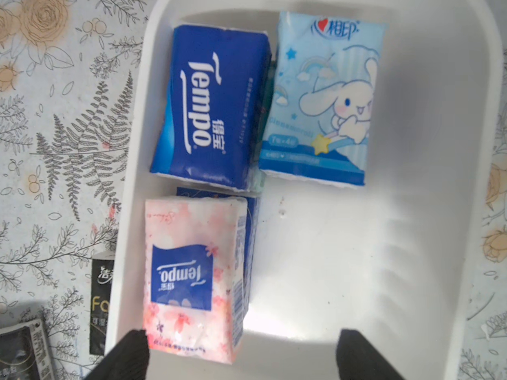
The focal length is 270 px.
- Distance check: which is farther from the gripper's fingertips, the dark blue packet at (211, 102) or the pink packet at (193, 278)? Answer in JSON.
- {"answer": "dark blue packet"}
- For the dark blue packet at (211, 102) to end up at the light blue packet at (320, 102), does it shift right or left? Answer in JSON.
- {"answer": "right"}
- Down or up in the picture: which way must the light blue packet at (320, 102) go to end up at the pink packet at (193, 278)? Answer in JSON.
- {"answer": "down"}
